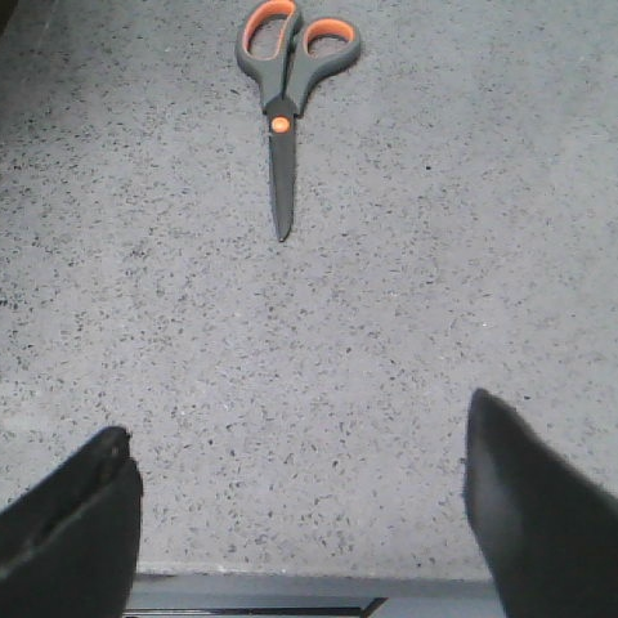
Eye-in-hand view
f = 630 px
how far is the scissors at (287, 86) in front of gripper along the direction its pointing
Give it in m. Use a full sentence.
Along the gripper's pointing direction, the scissors at (287, 86) lies ahead of the fingertips by 0.303 m.
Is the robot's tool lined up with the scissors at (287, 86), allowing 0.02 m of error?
no
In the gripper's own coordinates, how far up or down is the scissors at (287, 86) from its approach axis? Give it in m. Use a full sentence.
In the tool frame, the vertical correction needed to align with the scissors at (287, 86) is 0.053 m up.
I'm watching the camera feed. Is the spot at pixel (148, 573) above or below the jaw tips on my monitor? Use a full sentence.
In the camera image, the spot at pixel (148, 573) is below the jaw tips.
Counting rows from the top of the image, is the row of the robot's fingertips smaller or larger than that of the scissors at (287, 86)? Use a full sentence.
The row number is larger for the robot's fingertips.
